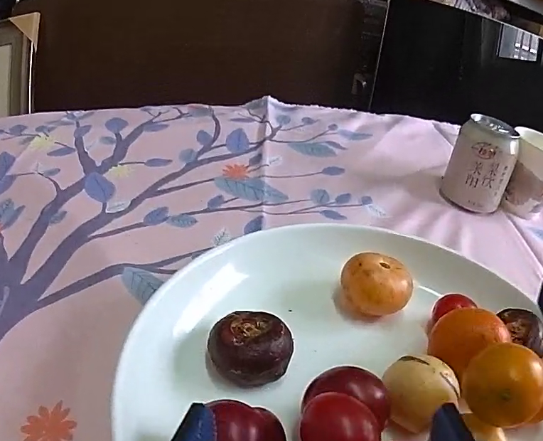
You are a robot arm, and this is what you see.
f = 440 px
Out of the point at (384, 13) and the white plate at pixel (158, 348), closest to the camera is the white plate at pixel (158, 348).
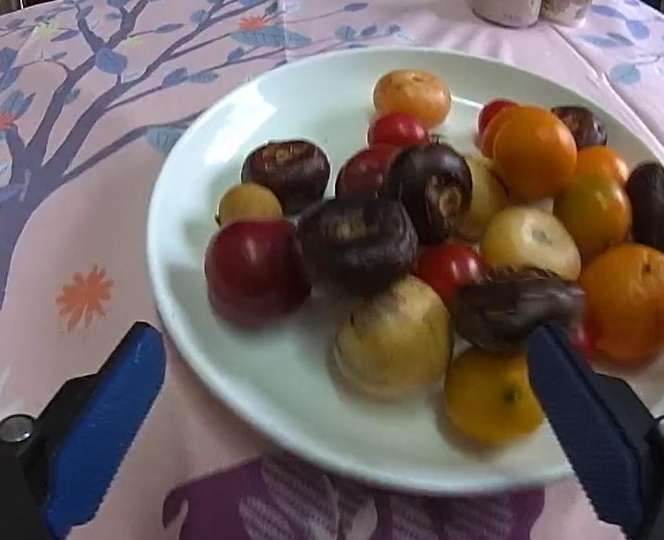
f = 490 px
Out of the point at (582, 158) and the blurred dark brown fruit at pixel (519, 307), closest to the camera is the blurred dark brown fruit at pixel (519, 307).
